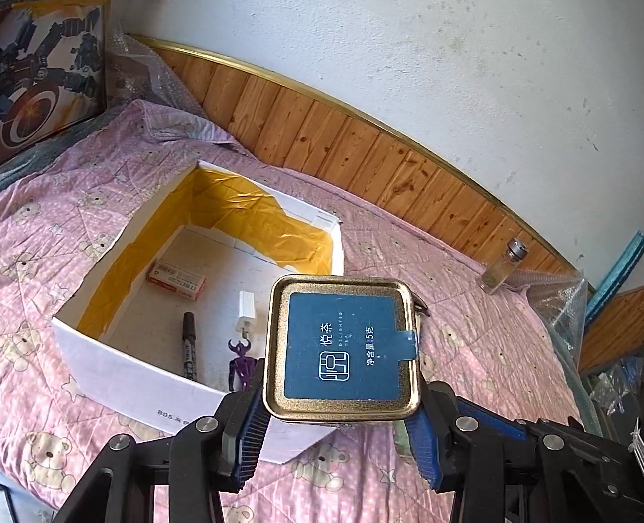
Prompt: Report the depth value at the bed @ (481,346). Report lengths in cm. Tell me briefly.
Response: The z-distance from the camera to the bed @ (481,346) is 58.8 centimeters.

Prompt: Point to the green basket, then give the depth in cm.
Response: I can't tell, because I don't see any green basket.

